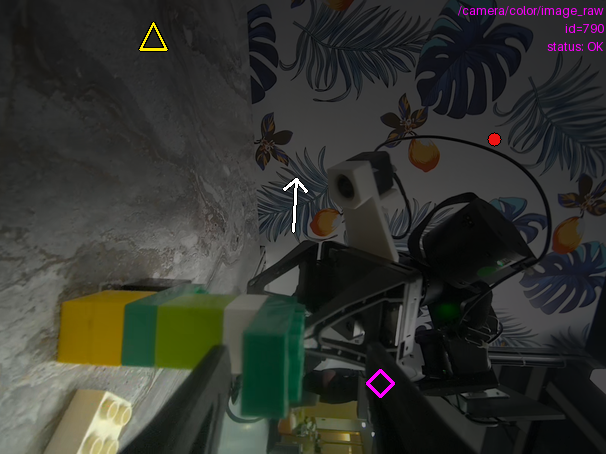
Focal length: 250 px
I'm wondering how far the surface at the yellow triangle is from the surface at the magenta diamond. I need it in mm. The real-world distance between the surface at the magenta diamond and the surface at the yellow triangle is approximately 282 millimeters.
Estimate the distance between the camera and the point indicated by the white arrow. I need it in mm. The point indicated by the white arrow has a depth from the camera of 682 millimeters.
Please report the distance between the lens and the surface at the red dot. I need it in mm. The camera's distance to the surface at the red dot comes out to 635 millimeters.
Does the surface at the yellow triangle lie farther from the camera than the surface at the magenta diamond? Yes
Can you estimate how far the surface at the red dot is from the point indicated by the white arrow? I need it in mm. The distance of the point indicated by the white arrow from the surface at the red dot is about 505 millimeters.
